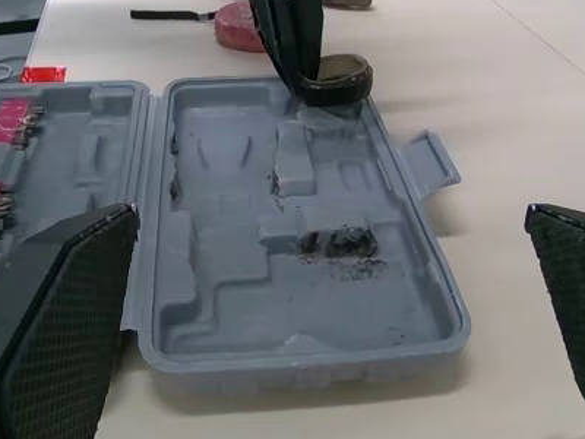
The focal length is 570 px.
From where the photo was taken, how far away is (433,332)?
0.220 metres

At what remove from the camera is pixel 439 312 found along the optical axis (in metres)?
0.224

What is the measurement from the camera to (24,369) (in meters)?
0.062

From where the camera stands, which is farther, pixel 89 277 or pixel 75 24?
pixel 75 24

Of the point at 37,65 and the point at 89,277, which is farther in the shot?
the point at 37,65

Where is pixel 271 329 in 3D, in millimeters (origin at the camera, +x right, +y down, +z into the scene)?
(-8, 42, 222)

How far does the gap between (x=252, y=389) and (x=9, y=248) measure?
127mm

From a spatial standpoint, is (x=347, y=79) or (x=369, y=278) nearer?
(x=369, y=278)

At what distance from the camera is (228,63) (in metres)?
0.391

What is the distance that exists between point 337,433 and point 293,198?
0.115m

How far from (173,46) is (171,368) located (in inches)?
11.12

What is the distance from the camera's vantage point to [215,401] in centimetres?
20.4

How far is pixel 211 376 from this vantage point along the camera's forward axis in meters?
0.199

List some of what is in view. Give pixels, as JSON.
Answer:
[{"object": "red tape measure", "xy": [244, 29]}]

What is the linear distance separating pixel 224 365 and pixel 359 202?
4.16 inches

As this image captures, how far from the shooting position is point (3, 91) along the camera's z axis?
32.2 cm

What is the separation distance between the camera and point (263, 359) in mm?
203

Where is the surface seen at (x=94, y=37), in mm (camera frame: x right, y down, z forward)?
(-151, -138, 425)
